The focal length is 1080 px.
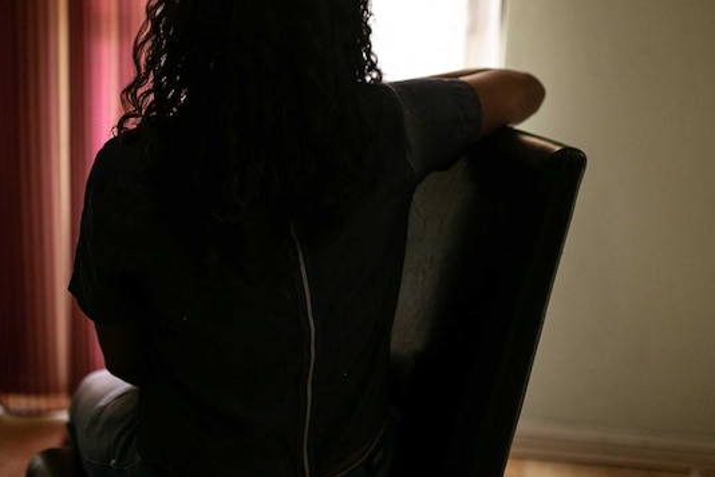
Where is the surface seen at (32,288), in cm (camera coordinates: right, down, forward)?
(-72, 11, 238)

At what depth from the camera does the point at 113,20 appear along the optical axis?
7.27 ft

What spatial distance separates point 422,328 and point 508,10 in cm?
104

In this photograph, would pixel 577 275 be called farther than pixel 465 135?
Yes

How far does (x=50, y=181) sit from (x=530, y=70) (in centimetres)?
104

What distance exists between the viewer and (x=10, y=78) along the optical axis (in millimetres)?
2252

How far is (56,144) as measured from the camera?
7.55 feet

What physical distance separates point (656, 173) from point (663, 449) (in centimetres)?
61

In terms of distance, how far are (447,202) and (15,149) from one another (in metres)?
1.33

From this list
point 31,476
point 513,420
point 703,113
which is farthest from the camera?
point 703,113

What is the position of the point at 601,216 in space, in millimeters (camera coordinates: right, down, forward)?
(502, -46, 2265)

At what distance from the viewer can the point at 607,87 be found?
2.19 metres

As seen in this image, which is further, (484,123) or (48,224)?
(48,224)

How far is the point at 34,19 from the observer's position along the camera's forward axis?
221 centimetres

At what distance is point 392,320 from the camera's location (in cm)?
127

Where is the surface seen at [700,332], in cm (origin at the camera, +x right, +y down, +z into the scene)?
(72, 20, 233)

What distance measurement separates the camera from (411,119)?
115 cm

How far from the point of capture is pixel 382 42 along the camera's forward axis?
7.28 ft

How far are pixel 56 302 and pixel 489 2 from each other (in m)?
1.14

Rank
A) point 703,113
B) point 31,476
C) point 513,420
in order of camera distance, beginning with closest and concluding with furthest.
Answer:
point 513,420 < point 31,476 < point 703,113

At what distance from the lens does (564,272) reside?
231 centimetres

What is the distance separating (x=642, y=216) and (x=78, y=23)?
1.23m

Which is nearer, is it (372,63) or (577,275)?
(372,63)
